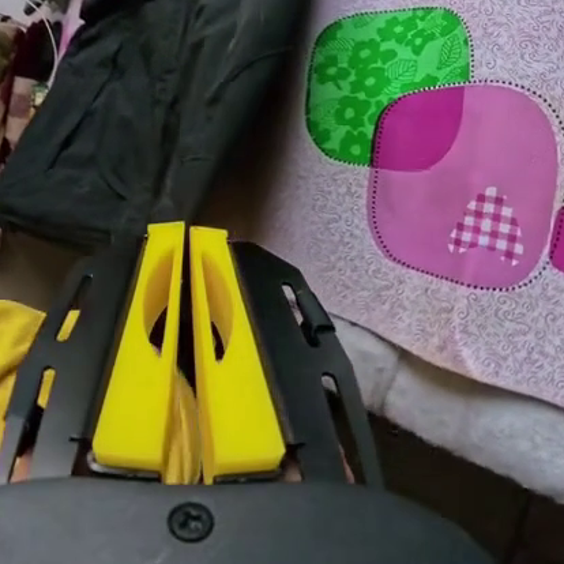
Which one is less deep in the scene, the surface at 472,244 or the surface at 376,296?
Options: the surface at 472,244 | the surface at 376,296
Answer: the surface at 472,244
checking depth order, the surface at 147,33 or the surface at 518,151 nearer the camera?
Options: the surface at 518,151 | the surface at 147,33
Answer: the surface at 518,151
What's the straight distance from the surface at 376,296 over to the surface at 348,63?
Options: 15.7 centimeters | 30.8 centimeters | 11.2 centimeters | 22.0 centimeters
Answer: 22.0 centimeters
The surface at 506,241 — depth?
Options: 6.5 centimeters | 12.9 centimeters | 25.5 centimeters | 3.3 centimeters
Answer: 25.5 centimeters
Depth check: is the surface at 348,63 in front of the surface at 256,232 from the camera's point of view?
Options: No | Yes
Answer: Yes
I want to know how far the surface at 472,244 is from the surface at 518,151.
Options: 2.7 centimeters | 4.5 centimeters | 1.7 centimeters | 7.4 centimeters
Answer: 7.4 centimeters
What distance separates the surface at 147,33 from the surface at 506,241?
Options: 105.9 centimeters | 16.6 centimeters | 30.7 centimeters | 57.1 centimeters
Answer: 57.1 centimeters
